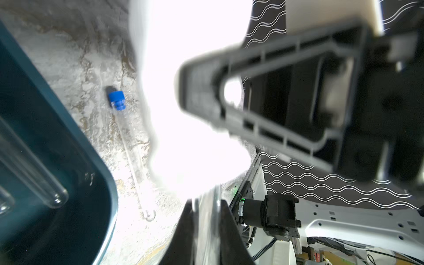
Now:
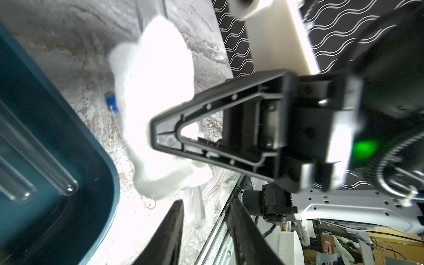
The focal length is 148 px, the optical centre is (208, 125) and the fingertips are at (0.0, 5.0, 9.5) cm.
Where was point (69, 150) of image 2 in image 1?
[58, 155]
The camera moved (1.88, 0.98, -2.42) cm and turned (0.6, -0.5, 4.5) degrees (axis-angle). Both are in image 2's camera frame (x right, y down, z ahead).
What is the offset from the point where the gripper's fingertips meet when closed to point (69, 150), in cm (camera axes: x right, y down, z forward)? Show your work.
In image 1: (58, 155)
Lens distortion: small
Corrected for the turn = (58, 155) rotated by (-0.6, 0.5, -4.5) degrees = (63, 168)
Parallax in y = 168 − 150 = 18 px
Pixels from centre = 168 − 125 = 43 px
Depth = (focal length × move down − pixels from centre × move ahead) / parallax = (148 × 0.98 − 43 × (-2.42)) / 18 = (145.04 − (-104.06)) / 18 = 249.1 / 18 = 13.8 cm
Right of the camera = (x − centre x) × depth / focal length = (69 − 208) × 13.8 / 148 = -13.0 cm
Down from the camera = (y − centre y) × depth / focal length = (150 − 125) × 13.8 / 148 = 2.3 cm
From the fingertips = (right, down, depth) − fingertips = (-13.0, 2.3, 13.8) − (0.0, 5.0, 9.5) = (-13.0, -2.7, 4.3) cm
Is that point where the fingertips would close? no
